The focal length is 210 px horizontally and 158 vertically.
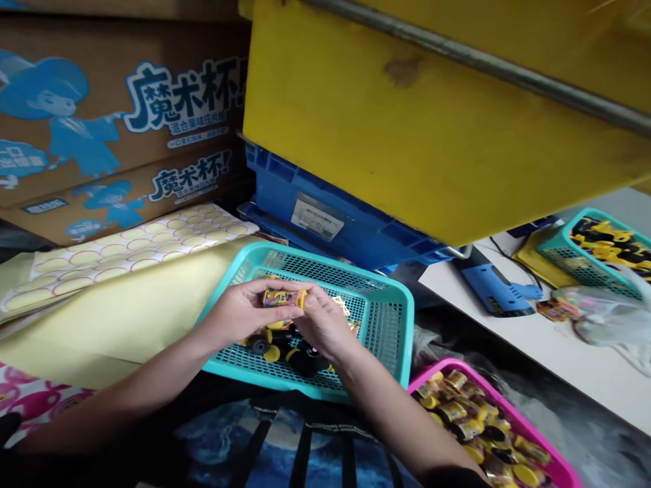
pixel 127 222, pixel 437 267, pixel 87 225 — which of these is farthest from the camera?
pixel 437 267

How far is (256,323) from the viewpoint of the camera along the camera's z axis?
205mm

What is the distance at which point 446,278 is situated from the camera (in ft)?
1.974

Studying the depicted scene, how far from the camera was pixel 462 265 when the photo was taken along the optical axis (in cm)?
61.2

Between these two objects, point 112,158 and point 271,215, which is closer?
point 112,158

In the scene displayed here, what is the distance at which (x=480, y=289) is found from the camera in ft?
1.936

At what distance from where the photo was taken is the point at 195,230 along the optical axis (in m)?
0.415

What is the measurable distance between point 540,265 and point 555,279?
0.193 feet

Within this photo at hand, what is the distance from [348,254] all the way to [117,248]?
1.563ft

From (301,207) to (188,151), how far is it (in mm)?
248

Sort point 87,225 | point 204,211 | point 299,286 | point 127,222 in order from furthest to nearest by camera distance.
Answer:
point 204,211 > point 127,222 > point 87,225 > point 299,286

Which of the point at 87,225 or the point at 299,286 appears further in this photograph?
the point at 87,225

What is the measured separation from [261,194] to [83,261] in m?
0.369

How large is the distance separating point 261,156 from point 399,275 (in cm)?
69.5

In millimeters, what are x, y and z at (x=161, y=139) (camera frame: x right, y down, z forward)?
(-249, -211, 286)

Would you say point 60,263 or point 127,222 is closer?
point 60,263

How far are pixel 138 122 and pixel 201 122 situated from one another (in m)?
0.100

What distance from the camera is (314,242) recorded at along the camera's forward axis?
497 mm

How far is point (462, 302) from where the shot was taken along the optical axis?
57.8cm

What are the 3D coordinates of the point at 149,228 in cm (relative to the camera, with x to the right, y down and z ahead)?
(-38.4, -4.4, 40.4)

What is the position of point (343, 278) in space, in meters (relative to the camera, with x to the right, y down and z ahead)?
(0.033, 0.095, 0.455)

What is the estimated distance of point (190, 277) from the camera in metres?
0.345

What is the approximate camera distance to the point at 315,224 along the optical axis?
0.444 meters
